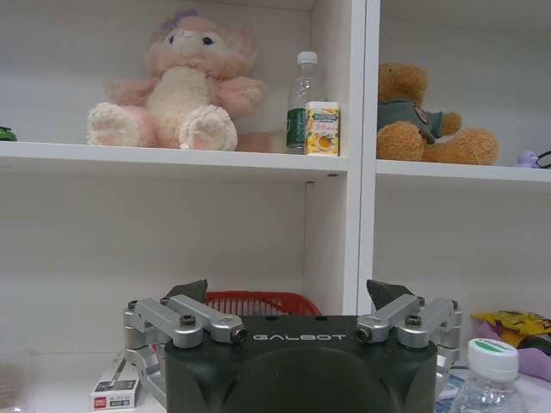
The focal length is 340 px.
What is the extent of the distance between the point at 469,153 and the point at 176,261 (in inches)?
20.74

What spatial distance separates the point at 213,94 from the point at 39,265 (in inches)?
17.48

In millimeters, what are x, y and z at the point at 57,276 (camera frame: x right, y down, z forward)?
(-392, 124, 611)

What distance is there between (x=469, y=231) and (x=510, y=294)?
0.17m

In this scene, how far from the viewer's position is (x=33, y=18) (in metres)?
0.60

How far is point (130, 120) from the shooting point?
17.10 inches

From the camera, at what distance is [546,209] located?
0.73 meters

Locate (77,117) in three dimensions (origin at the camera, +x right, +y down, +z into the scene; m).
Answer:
(-0.357, -0.168, 0.613)

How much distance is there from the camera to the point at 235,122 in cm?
64.1

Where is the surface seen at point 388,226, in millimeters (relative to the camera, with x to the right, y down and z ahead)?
(240, 37, 689)

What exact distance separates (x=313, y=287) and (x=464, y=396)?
32.6 centimetres

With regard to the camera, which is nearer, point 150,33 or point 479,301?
point 150,33

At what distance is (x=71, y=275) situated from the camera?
0.61 m

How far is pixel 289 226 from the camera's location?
664 millimetres

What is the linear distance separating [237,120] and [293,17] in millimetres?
236

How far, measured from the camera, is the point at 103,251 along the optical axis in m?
0.62

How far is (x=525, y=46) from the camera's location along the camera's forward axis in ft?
2.36

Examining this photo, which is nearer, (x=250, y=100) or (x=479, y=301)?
(x=250, y=100)

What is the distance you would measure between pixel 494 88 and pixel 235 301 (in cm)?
70.1

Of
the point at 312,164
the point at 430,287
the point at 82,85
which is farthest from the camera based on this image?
the point at 430,287

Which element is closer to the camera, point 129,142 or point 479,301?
point 129,142

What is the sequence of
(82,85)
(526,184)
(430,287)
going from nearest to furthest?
(526,184), (82,85), (430,287)

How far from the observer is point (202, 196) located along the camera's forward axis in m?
0.64
